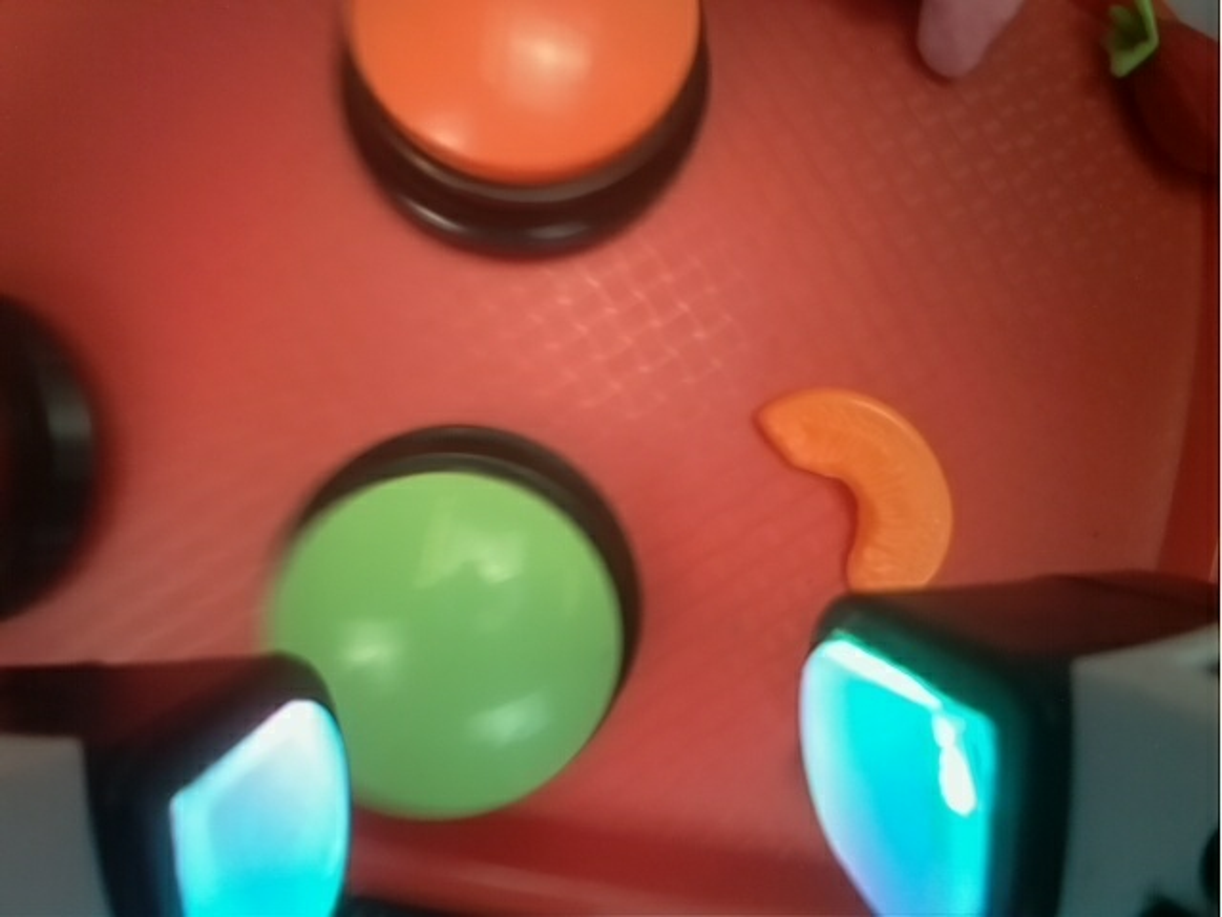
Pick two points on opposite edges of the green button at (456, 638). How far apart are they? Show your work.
Real size ≈ 7.0 cm
Opposite edges: (366, 486), (542, 783)
Size in pixels = √((542 − 366)² + (783 − 486)²) = 345 px
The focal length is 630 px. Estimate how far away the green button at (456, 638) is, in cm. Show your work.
Depth = focal length × real size ÷ size in pixels = 630 × 7.0 ÷ 345 = 12.8 cm
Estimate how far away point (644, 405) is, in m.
0.157
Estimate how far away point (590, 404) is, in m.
0.156
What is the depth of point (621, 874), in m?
0.154
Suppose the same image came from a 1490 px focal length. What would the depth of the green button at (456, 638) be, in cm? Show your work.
Depth = focal length × real size ÷ size in pixels = 1490 × 7.0 ÷ 345 = 30.2 cm
